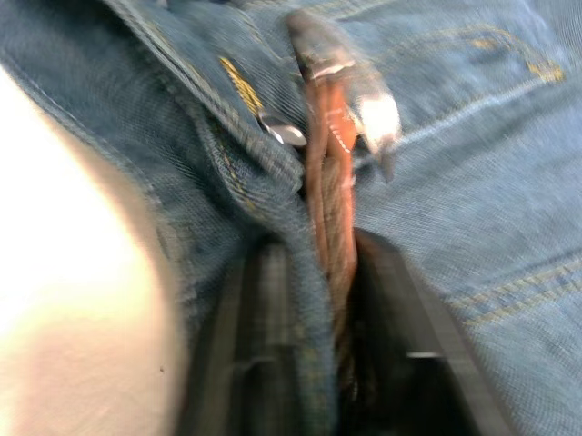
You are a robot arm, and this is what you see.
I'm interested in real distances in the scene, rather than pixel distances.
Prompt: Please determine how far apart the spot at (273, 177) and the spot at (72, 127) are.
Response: 2.6 inches

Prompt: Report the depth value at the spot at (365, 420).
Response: 2.6 inches

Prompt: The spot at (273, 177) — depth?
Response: 3.4 inches

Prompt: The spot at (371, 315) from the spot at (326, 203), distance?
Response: 1.1 inches

